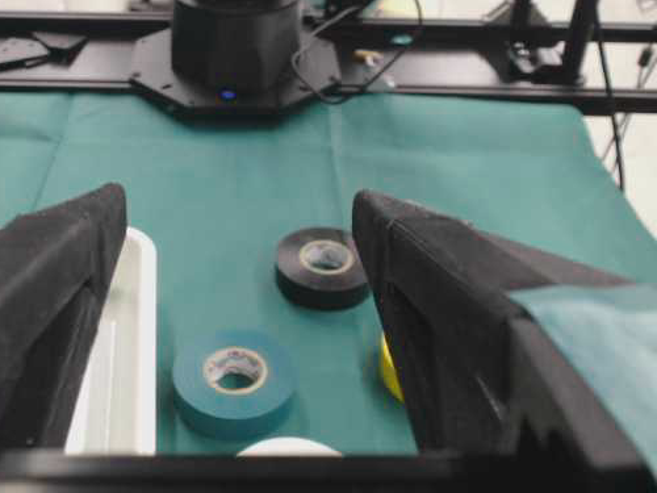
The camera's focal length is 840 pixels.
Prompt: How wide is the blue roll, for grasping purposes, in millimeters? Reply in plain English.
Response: 70 millimetres or so.

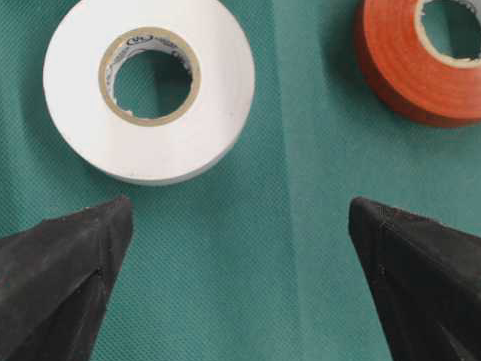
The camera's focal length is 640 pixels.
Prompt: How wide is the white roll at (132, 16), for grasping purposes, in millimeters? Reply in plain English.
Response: 76 millimetres or so.

